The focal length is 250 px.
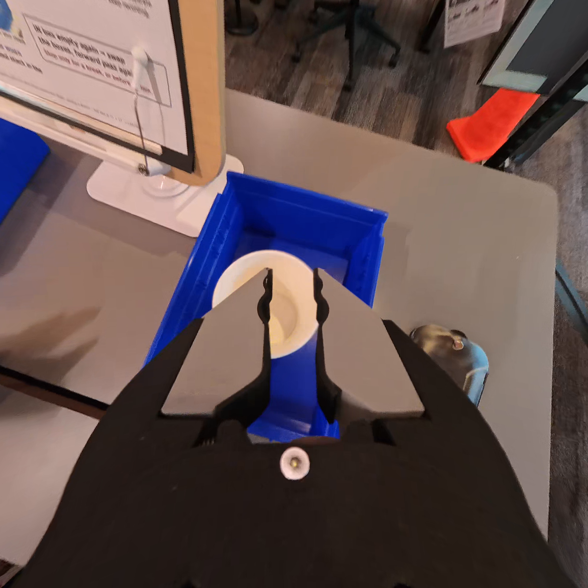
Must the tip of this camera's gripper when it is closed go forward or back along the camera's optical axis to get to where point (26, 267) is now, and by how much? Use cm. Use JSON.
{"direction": "forward", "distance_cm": 21.8}

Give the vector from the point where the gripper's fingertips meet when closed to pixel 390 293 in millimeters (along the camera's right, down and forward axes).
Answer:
(152, 14, 236)

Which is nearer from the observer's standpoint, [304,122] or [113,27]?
[113,27]

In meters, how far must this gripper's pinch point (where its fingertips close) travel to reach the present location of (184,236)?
0.31

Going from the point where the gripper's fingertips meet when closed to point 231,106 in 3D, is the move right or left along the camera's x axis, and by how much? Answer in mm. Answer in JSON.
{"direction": "left", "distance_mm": 120}

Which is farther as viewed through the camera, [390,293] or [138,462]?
[390,293]

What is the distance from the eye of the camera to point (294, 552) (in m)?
0.04

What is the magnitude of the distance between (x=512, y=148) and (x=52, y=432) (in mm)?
851

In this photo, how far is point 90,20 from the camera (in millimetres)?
187

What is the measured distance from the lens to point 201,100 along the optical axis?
8.00 inches

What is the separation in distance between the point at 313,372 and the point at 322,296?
0.27 metres

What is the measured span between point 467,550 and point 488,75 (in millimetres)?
594

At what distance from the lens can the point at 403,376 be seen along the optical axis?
0.07 meters

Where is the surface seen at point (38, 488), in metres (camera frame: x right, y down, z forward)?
(-0.309, 0.235, 0.298)

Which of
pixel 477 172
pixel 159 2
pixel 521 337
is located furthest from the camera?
pixel 477 172

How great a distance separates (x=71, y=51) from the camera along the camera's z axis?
8.19 inches

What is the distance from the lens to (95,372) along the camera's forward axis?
33.7cm

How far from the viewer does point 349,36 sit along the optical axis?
1546mm

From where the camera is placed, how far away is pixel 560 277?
121.5 centimetres

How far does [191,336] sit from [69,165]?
53.7 centimetres

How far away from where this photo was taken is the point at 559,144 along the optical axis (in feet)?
4.89

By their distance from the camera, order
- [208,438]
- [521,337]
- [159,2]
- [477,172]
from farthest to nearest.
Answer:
[477,172] → [521,337] → [159,2] → [208,438]

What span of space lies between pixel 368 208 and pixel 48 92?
1.160 feet

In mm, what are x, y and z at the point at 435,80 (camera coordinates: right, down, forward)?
(921, -1390, 1603)

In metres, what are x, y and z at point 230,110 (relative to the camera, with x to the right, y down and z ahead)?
(-0.122, -0.350, 0.471)

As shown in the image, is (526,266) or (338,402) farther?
(526,266)

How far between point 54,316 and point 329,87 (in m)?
1.86
